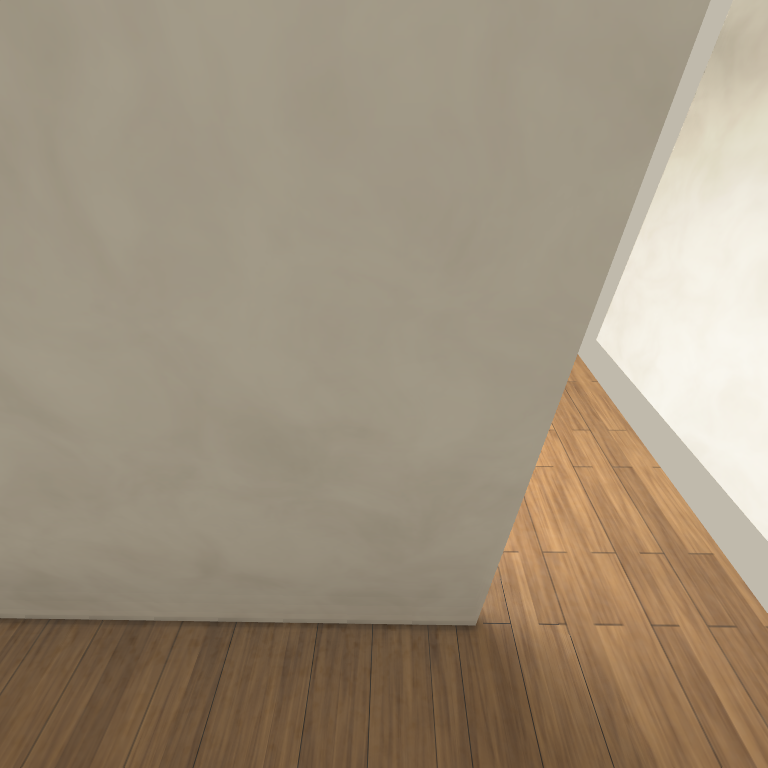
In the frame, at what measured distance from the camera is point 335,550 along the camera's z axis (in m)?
1.384

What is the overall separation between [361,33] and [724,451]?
3.157m

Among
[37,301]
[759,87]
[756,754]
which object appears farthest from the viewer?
[759,87]

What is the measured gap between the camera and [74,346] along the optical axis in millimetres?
828

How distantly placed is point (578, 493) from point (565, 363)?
1.985m

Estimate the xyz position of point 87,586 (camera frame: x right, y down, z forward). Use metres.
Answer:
(-1.336, 0.912, 1.627)

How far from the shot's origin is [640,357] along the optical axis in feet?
10.654

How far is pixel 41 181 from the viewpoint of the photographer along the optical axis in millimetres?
620

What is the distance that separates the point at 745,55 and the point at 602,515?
3.044 m

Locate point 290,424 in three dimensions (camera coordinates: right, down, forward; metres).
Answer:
(-0.251, 0.109, 0.970)

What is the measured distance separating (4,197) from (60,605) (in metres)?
2.028

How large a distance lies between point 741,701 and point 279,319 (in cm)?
249.0

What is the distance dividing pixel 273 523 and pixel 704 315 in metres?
3.139

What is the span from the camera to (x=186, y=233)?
66.9 cm

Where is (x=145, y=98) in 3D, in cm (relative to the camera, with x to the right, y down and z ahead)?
(-36.2, -43.3, 54.8)

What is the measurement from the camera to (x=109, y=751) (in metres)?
1.490

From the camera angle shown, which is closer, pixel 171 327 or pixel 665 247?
pixel 171 327

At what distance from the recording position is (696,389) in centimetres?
264.9

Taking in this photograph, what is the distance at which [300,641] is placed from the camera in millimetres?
1784

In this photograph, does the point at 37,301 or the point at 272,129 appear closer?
the point at 272,129

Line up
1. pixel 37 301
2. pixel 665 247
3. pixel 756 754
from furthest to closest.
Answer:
pixel 665 247 > pixel 756 754 > pixel 37 301

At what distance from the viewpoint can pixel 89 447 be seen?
1043 mm

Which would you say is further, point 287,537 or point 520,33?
point 287,537
